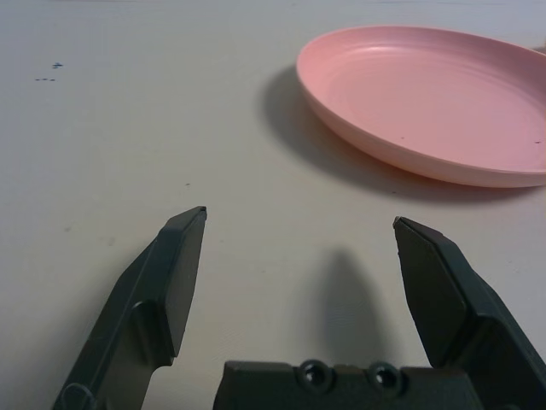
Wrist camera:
Measured from the camera, the spot at pixel (79, 256) is 15.4 cm away.
The spot at pixel (355, 266) has a depth from the camera of 15.4 cm.
The spot at pixel (19, 348) sits deeper in the scene than the spot at pixel (490, 378), by 4.8 cm.
Between the spot at pixel (374, 164) and the spot at pixel (226, 336), the nearer to the camera turns out to be the spot at pixel (226, 336).
